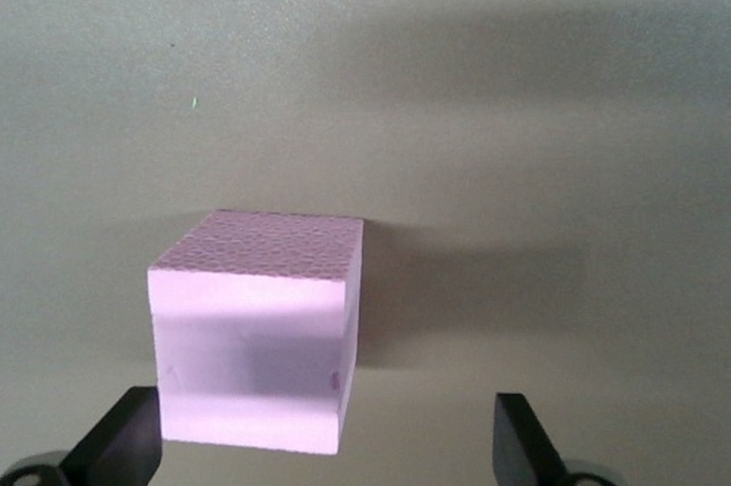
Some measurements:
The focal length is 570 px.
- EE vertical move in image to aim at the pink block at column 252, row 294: up
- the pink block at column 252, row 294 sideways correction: left by 1 in
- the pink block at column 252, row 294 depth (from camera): 7 in
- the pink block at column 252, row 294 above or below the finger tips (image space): above
